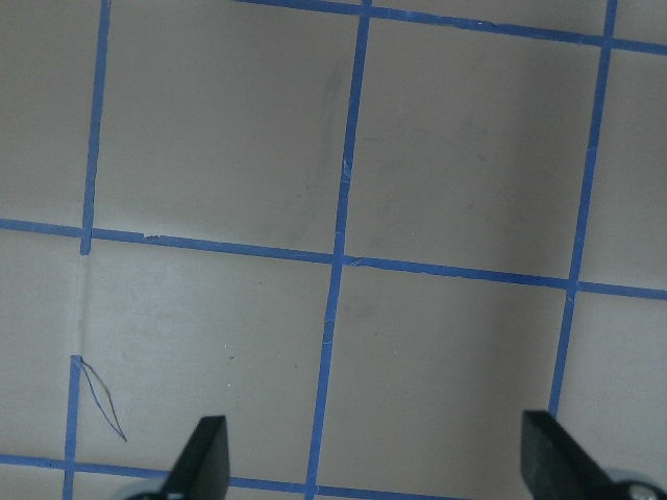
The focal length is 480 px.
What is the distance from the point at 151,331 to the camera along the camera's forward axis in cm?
48.0

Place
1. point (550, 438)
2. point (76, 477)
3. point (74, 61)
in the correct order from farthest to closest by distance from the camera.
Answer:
1. point (76, 477)
2. point (74, 61)
3. point (550, 438)

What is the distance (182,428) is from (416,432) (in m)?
0.24

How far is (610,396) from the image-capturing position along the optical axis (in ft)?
1.63

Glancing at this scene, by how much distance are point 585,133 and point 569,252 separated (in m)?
0.12

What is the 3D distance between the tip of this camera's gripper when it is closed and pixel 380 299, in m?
0.33

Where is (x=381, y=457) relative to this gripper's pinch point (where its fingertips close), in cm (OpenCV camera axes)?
(3.6, 15.6, 33.7)

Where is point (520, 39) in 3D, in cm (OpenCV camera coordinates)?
(17.8, -20.3, 46.6)

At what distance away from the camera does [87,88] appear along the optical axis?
45.8 cm

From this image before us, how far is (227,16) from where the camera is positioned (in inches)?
17.98

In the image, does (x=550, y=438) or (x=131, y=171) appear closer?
(x=550, y=438)

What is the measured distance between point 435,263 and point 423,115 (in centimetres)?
14.5

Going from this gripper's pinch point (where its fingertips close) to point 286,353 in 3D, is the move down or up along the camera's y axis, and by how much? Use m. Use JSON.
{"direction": "down", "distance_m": 0.046}

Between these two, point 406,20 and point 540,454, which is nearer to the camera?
point 540,454

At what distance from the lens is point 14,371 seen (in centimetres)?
47.9

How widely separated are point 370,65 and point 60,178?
1.038ft

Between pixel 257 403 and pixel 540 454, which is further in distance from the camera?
pixel 257 403

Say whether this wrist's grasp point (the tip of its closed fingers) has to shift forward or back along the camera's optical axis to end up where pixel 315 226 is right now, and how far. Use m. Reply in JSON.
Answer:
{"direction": "forward", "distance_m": 0.315}

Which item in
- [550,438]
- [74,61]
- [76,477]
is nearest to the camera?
[550,438]

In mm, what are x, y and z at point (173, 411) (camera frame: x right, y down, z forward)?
(-163, 163, 487)

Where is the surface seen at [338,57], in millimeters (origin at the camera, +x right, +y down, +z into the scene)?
(2, -184, 463)

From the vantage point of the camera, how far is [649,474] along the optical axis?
50.6 cm

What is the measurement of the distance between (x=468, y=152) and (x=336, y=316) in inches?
8.14

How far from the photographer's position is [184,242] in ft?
1.55

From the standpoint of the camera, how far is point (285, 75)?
463 mm

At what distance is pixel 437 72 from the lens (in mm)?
466

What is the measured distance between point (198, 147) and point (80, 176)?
0.383ft
